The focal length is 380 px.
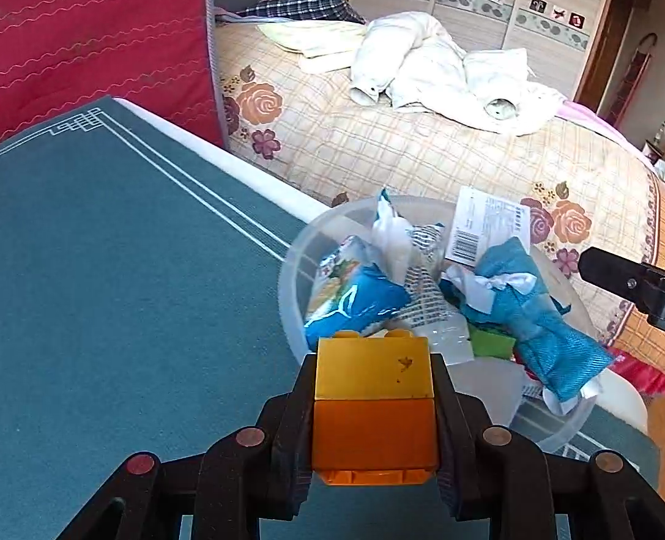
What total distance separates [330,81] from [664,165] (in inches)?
106.12

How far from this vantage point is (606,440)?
0.641 feet

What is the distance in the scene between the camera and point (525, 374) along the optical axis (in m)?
0.187

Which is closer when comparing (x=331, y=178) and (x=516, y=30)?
(x=331, y=178)

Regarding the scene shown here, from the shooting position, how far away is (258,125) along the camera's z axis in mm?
913

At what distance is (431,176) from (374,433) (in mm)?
886

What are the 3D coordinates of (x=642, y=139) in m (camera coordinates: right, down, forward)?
(3.224, -1.411, 2.833)

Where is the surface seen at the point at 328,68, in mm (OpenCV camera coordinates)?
(-23, -553, 940)

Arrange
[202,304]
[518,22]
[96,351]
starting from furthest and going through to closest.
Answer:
[518,22] → [202,304] → [96,351]

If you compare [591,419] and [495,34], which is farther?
[495,34]

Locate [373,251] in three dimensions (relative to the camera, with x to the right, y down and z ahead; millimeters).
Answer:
(25, -11, 228)

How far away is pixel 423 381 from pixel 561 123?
3.886ft

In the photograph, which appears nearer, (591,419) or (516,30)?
(591,419)

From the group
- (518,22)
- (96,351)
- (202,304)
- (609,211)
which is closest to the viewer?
(96,351)

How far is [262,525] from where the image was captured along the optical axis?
0.149 meters

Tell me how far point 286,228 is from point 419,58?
880mm

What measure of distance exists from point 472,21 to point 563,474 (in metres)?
3.655

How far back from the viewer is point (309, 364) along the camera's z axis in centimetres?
11.1

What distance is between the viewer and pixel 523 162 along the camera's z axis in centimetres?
88.2

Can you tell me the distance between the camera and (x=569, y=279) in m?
0.839

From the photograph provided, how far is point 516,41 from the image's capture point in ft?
8.612

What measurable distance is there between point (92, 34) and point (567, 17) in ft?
11.593

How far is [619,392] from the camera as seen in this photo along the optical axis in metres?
0.229
